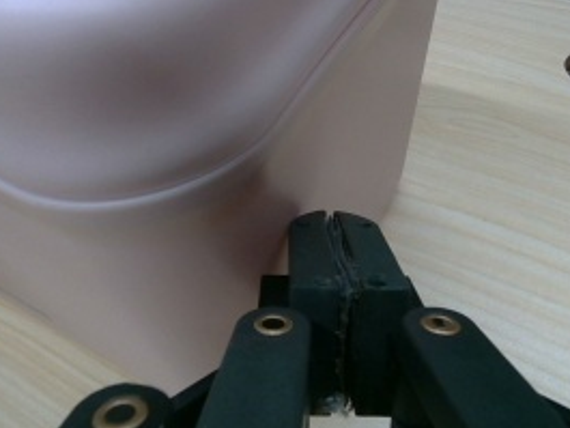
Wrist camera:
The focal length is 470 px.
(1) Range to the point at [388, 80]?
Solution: Around 0.138 metres.
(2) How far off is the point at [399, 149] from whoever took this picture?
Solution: Around 0.191 metres.
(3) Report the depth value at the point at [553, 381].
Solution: Around 0.167 metres.
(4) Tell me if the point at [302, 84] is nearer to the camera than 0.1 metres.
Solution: Yes.
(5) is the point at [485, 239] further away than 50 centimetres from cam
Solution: No.
